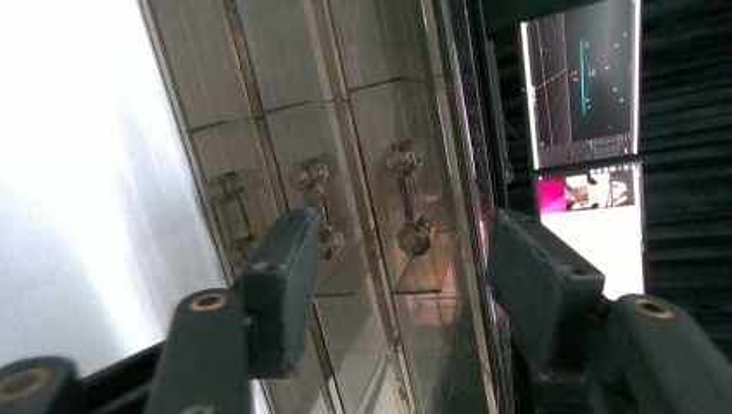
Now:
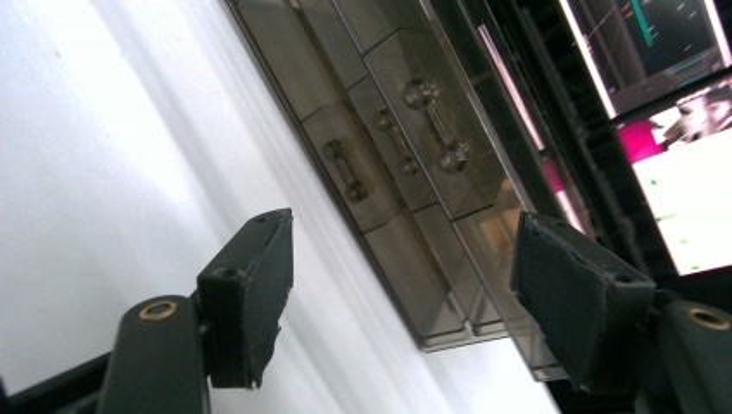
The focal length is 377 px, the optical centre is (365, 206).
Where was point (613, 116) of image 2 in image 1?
[537, 167]
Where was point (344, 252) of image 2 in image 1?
hidden
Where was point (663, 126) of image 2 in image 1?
[573, 189]
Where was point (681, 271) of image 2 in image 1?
hidden
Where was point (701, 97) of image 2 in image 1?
[608, 173]
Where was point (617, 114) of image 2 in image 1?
[540, 167]
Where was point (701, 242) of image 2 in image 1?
hidden
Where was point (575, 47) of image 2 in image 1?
[524, 94]
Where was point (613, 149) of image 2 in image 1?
[529, 195]
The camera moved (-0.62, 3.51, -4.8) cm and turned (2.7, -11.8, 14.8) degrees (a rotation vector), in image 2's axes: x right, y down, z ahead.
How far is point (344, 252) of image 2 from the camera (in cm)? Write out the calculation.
Same point in image 1: hidden, so can't triangulate
Depth ≈ 20.4 cm
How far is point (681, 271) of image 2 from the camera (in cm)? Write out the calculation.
Same point in image 1: hidden, so can't triangulate
Depth ≈ 126.1 cm
